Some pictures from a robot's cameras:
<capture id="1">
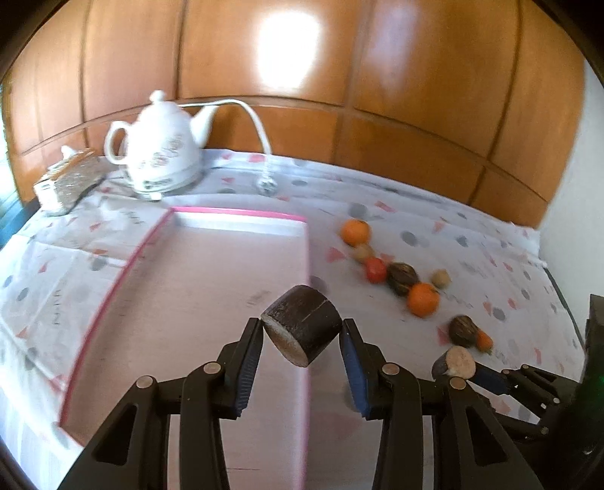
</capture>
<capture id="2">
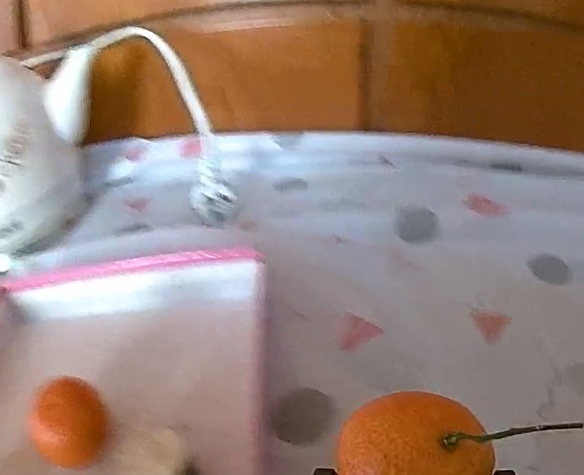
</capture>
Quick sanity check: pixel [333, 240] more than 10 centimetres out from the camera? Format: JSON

{"result": true}

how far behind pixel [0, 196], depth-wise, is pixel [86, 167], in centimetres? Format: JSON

{"result_cm": 13.3}

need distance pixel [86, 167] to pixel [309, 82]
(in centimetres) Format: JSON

{"result_cm": 24.0}

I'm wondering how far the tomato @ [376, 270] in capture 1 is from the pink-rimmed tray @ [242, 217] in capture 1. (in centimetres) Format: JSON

{"result_cm": 17.7}

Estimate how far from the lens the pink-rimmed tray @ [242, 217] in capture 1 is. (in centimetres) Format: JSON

{"result_cm": 28.7}

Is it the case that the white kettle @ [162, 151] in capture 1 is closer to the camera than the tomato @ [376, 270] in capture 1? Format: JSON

{"result": false}

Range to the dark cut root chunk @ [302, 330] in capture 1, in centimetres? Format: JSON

{"result_cm": 10.3}

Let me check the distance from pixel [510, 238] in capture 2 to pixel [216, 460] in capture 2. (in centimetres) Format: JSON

{"result_cm": 25.4}

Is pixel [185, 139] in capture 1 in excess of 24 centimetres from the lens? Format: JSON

{"result": true}

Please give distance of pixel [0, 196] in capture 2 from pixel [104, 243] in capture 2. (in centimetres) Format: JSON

{"result_cm": 11.1}

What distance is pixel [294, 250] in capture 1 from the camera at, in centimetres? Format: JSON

{"result_cm": 27.8}

